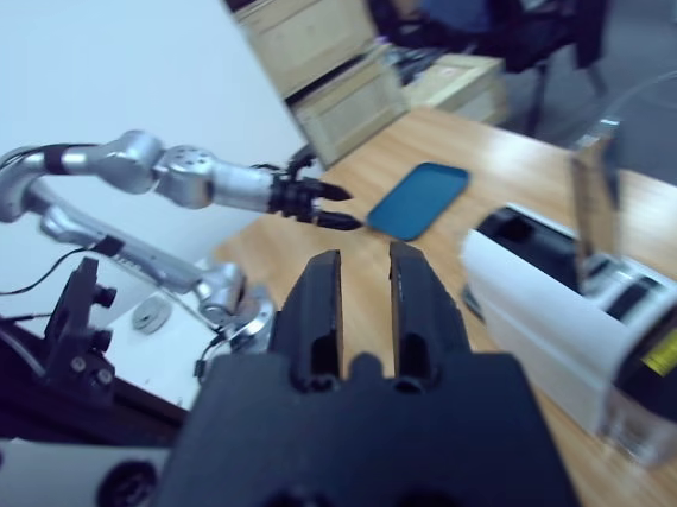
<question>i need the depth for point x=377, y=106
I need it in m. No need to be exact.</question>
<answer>1.13</answer>
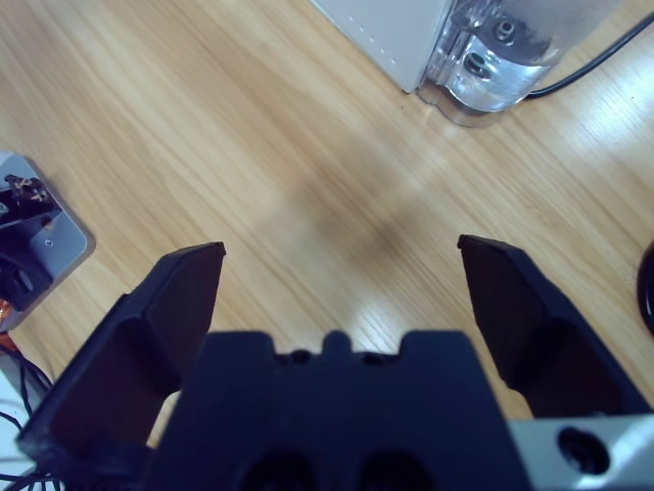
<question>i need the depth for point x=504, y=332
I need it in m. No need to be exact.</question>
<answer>0.09</answer>
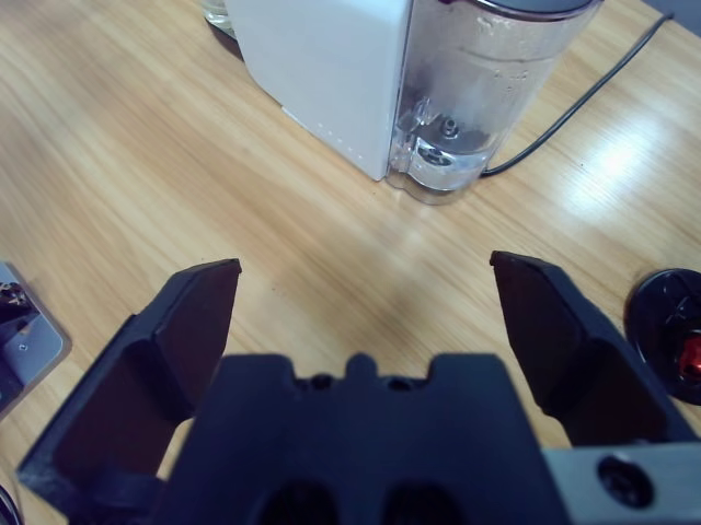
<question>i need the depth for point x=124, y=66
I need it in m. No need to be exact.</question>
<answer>0.33</answer>
